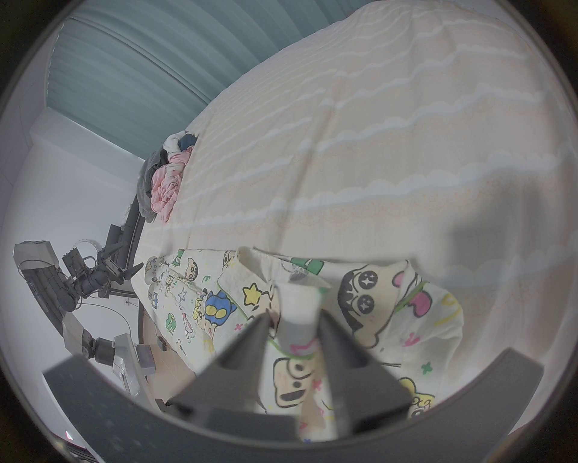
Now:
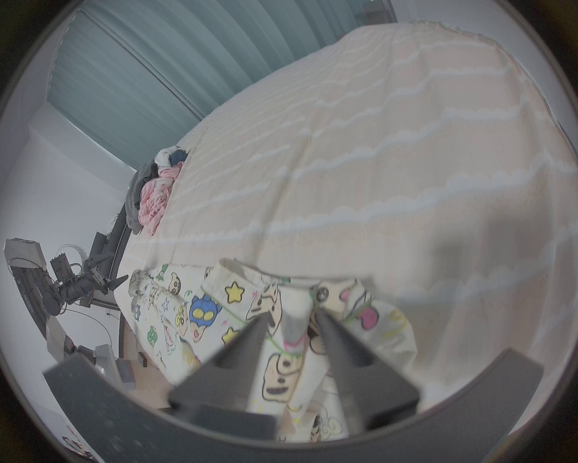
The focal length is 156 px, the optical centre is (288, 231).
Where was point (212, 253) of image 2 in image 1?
[231, 235]
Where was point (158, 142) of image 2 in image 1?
[166, 130]
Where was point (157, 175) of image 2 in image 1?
[167, 162]
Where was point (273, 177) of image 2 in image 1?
[294, 151]
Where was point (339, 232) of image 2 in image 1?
[376, 208]
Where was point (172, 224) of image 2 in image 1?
[186, 208]
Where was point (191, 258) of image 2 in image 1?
[208, 241]
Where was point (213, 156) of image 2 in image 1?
[225, 136]
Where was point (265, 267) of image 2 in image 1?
[292, 248]
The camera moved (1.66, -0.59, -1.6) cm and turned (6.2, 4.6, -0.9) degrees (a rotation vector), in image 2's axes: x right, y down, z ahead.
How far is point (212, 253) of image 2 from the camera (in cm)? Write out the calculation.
Match in image 1: (231, 235)
Lens distortion: small
With the camera's turn undone = (231, 235) rotated by (-6.2, -4.6, 0.9) degrees = (216, 251)
Disparity in x = 216 - 212 = 4 px, too small to triangulate
Depth ≈ 22.6 cm
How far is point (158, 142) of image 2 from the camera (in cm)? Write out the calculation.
Match in image 1: (166, 130)
Lens distortion: too large to triangulate
Depth ≈ 138.4 cm
